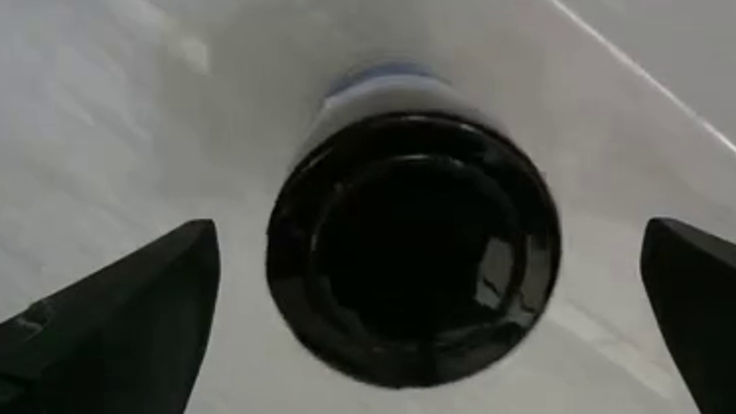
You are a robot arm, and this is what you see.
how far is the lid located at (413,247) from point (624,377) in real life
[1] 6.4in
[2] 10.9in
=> [1]
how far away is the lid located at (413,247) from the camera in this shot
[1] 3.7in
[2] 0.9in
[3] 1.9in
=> [1]
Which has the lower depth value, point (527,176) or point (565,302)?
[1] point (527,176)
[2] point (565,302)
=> [1]
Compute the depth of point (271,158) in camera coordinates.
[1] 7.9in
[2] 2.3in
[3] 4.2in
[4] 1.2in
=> [1]
